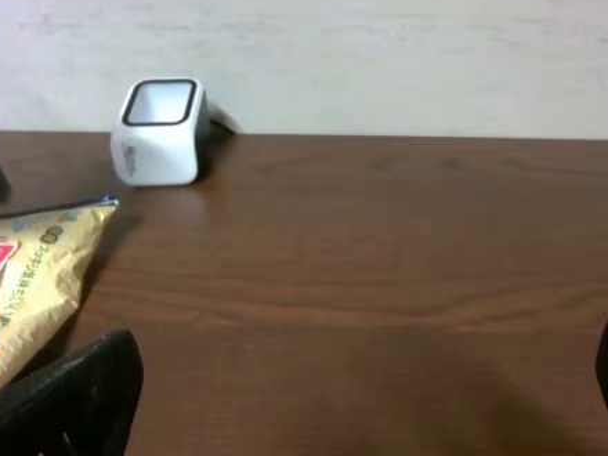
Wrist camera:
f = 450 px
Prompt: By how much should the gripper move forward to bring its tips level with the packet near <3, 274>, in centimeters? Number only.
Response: 18.5

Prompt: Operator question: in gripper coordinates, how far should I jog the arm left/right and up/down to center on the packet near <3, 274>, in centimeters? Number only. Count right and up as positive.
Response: -24.8, -9.9

